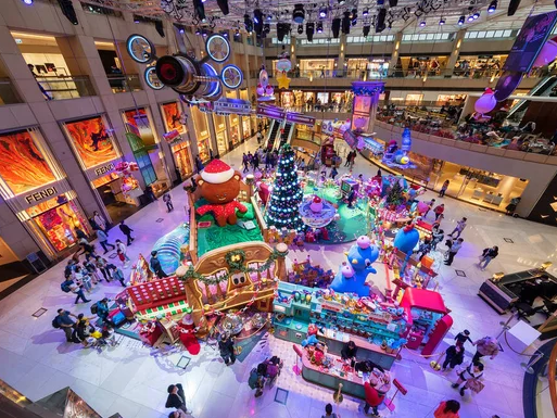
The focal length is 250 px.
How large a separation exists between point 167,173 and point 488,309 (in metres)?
15.8

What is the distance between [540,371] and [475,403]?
2.02 m

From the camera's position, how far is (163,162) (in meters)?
14.4

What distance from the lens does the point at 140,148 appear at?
502 inches

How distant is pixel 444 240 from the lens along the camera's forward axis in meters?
10.5

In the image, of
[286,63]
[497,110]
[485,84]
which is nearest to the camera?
[286,63]

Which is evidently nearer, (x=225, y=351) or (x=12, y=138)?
(x=225, y=351)

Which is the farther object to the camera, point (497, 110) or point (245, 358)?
point (497, 110)

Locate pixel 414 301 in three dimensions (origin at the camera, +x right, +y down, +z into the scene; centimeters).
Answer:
(319, 217, 573)

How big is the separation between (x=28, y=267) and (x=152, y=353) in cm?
630

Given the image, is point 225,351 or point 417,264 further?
point 417,264

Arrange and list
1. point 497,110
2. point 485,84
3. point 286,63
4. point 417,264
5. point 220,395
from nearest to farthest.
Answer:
point 220,395 → point 417,264 → point 286,63 → point 497,110 → point 485,84

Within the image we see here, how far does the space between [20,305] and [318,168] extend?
14066 mm

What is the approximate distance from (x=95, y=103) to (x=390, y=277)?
522 inches

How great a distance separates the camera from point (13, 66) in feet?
26.0

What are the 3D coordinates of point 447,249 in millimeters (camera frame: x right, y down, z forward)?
(6901, 1631, 9892)

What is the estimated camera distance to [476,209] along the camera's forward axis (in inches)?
507

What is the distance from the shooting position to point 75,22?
27.4 ft

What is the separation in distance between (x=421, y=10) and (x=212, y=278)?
14732 mm

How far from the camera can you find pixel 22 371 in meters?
5.99

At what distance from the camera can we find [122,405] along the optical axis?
5.34 meters

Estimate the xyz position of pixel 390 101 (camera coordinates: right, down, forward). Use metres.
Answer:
(10.17, -9.76, 22.05)

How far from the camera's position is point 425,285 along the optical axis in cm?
775
